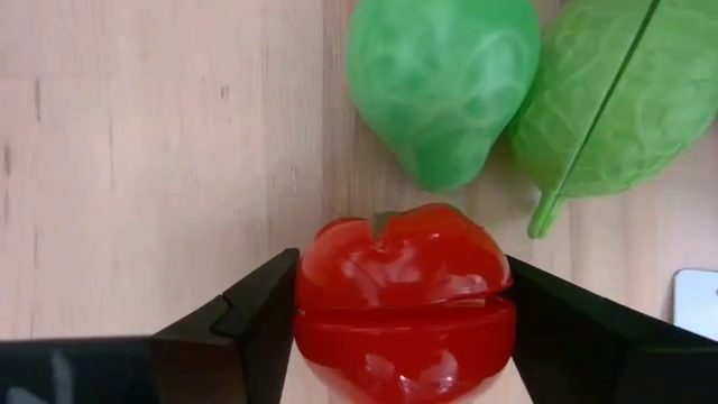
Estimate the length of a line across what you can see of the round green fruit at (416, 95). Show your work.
Real size ≈ 4.4 cm
Opposite edges: (351, 95), (525, 95)
Apparent size = 525 − 351 = 174 px
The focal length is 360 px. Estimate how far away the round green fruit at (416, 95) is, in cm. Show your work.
Distance from the camera = focal length × real size / apparent size = 360 × 4.4 / 174 = 9.1 cm
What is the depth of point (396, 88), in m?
0.087
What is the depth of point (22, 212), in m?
0.119
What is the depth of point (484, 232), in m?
0.088
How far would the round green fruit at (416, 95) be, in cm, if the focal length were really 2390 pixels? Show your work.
Distance from the camera = focal length × real size / apparent size = 2390 × 4.4 / 174 = 60.4 cm
